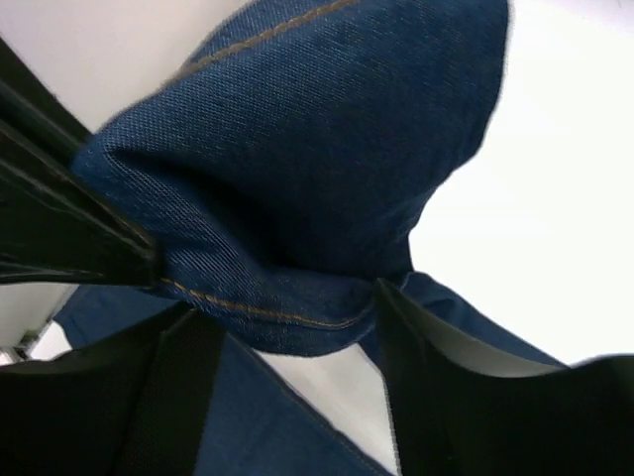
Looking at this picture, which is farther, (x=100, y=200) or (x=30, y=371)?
(x=100, y=200)

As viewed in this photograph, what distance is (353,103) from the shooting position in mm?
103

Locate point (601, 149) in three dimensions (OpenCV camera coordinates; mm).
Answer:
(248, -83, 335)

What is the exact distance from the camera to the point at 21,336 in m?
0.563

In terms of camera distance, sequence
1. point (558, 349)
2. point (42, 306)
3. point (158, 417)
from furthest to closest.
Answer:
1. point (42, 306)
2. point (558, 349)
3. point (158, 417)

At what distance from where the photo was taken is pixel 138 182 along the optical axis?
0.291ft

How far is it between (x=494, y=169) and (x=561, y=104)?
0.277 feet

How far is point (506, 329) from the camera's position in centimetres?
32.5

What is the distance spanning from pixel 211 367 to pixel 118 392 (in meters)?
0.061

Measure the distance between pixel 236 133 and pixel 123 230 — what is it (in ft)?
0.116

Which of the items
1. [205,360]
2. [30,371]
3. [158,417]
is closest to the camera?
[30,371]

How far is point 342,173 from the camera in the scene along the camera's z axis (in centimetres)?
11.6

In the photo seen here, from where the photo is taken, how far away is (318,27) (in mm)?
93

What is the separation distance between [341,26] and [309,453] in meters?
0.351

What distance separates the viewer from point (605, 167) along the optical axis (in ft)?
1.083

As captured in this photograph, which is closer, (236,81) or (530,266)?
(236,81)

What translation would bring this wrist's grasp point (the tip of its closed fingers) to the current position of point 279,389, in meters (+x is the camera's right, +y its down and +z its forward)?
(-0.030, 0.124, 0.225)

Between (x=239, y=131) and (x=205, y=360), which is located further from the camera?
(x=205, y=360)

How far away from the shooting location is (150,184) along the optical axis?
0.089 meters

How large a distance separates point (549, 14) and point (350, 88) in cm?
40.9

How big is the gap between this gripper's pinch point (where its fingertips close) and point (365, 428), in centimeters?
24.5

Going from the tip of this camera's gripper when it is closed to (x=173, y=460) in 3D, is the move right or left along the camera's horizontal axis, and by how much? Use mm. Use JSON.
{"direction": "left", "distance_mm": 29}

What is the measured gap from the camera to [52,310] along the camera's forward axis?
58.0cm

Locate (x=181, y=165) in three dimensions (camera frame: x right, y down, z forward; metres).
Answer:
(-0.033, -0.019, 0.093)

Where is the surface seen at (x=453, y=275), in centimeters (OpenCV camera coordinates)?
(12.3, 2.8, 35.0)

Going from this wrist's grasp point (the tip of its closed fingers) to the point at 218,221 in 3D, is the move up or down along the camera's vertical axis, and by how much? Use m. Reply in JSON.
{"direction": "up", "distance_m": 0.022}

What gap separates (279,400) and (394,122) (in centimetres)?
32.3
